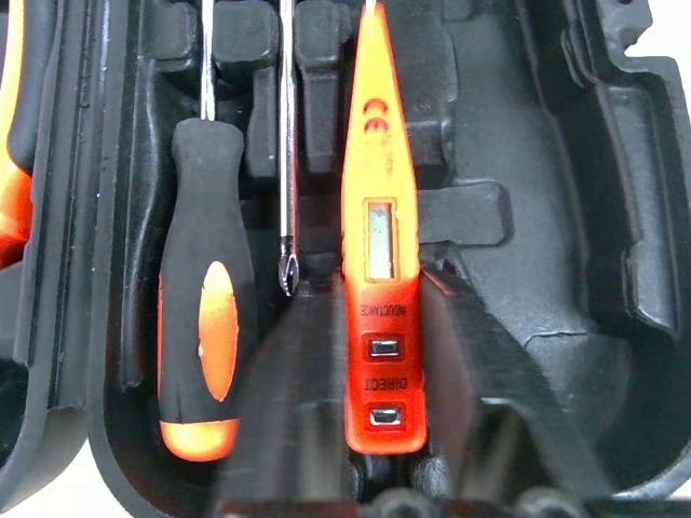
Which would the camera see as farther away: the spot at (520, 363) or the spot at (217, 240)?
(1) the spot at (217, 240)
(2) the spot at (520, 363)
1
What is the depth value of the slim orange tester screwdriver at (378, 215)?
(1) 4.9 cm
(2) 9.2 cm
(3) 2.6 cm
2
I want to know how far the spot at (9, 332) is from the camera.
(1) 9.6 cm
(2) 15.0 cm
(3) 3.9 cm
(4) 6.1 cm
1
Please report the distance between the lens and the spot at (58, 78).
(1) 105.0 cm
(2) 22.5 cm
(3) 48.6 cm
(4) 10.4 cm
4
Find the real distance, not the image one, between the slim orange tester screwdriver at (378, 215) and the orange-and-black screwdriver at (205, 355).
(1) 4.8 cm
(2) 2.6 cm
1
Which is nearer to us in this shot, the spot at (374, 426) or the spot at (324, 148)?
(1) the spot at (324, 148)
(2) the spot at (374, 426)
2
